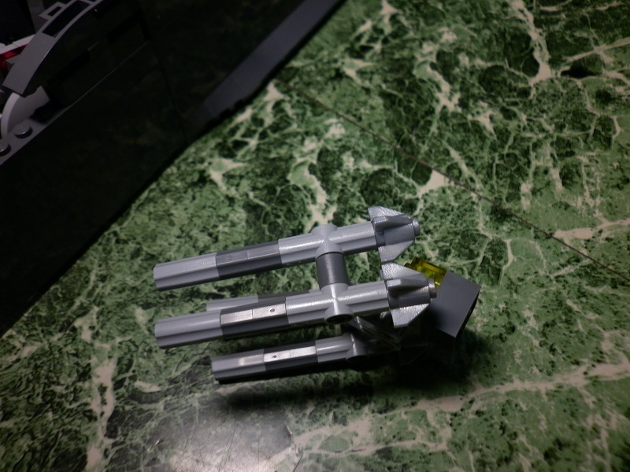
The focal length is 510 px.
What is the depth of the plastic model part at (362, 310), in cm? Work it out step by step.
Opposite edges: (159, 346), (445, 269)
Actual span: about 8.1 cm
Span in the image = sqrt((445 - 159)^2 + (346 - 269)^2) = 296 px
Distance from the camera = focal length * actual span / span in the image = 510 * 8.1 / 296 = 14.0 cm
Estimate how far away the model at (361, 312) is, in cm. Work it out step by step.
Opposite edges: (159, 347), (447, 270)
Actual span: about 8.2 cm
Span in the image = sqrt((447 - 159)^2 + (347 - 270)^2) = 298 px
Distance from the camera = focal length * actual span / span in the image = 510 * 8.2 / 298 = 14.0 cm
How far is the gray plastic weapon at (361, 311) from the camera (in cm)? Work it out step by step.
Opposite edges: (159, 345), (444, 269)
Actual span: about 8.1 cm
Span in the image = sqrt((444 - 159)^2 + (345 - 269)^2) = 295 px
Distance from the camera = focal length * actual span / span in the image = 510 * 8.1 / 295 = 14.0 cm
